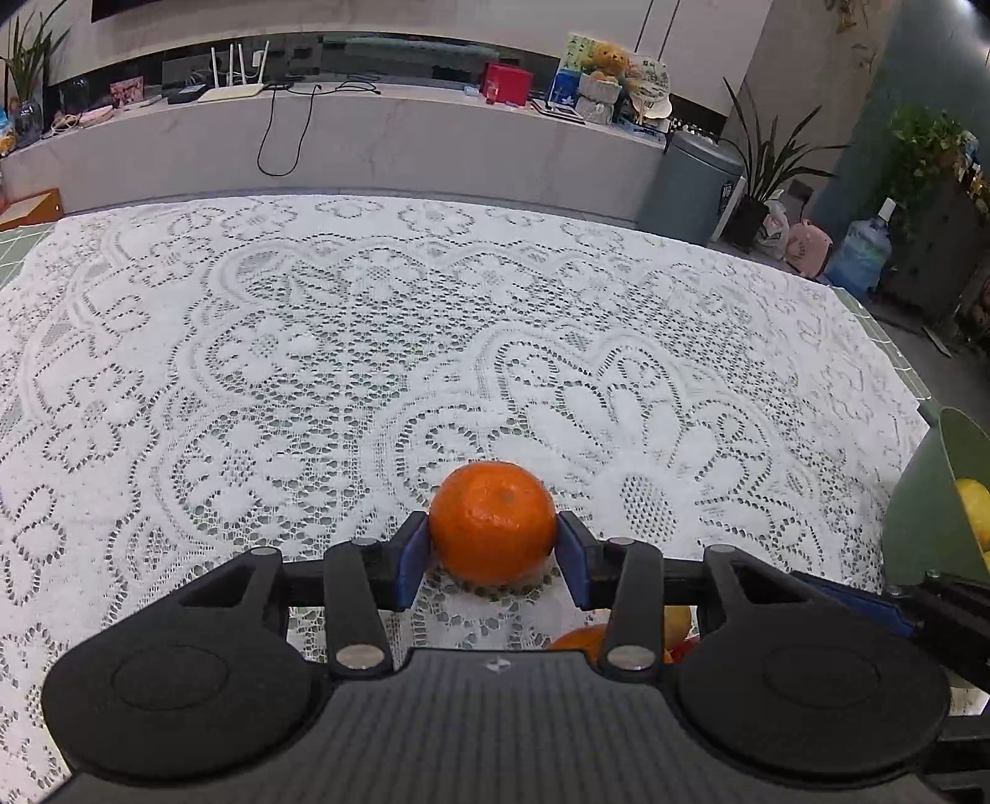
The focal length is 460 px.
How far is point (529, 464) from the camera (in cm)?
20.4
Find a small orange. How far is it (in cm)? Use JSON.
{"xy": [494, 521], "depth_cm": 13.3}
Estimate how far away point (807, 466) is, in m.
0.25
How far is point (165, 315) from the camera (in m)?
0.22
